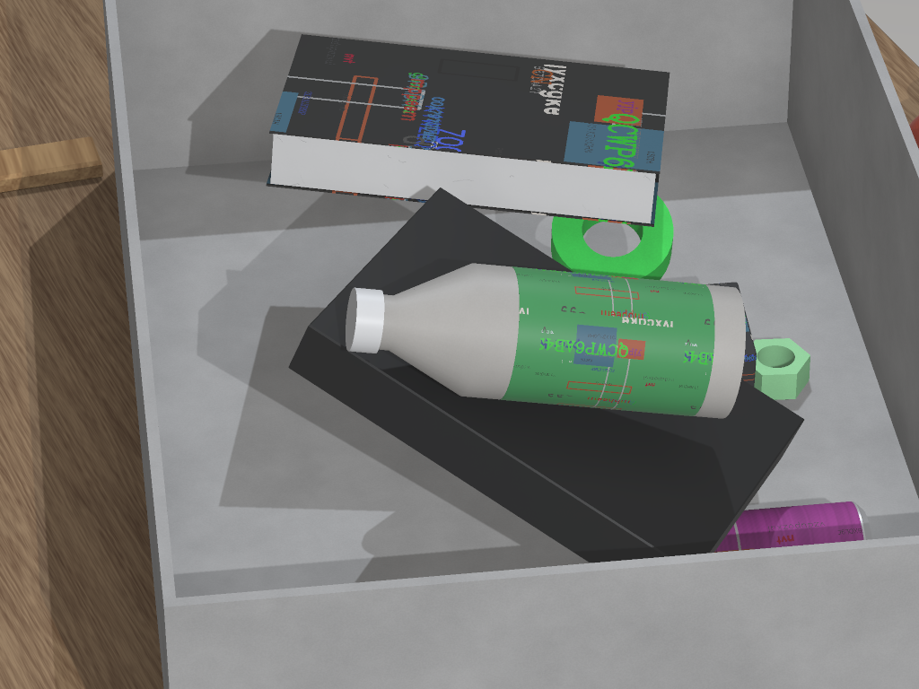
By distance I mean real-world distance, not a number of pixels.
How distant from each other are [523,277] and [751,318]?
33.6 centimetres

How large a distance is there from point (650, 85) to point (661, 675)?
44.9 cm

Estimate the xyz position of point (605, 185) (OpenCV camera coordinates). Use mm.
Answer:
(74, -81, 2011)

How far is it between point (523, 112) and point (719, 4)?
0.243 metres

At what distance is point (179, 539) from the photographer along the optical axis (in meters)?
2.005

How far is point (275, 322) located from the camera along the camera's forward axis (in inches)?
84.90

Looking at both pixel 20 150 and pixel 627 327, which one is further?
pixel 20 150

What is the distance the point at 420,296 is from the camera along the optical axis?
1.842 meters

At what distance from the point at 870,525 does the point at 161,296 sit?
1.399ft

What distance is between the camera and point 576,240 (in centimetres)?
205.4

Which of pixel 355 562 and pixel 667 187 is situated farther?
pixel 667 187

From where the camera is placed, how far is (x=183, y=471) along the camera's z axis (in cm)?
205.0

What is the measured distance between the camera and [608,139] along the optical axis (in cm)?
203.7

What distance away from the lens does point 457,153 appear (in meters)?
2.011

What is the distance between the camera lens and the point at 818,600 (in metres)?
1.746

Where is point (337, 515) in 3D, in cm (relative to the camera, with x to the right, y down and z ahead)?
(-6.2, 8.8, 202.0)

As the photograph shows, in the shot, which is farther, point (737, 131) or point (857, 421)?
point (737, 131)
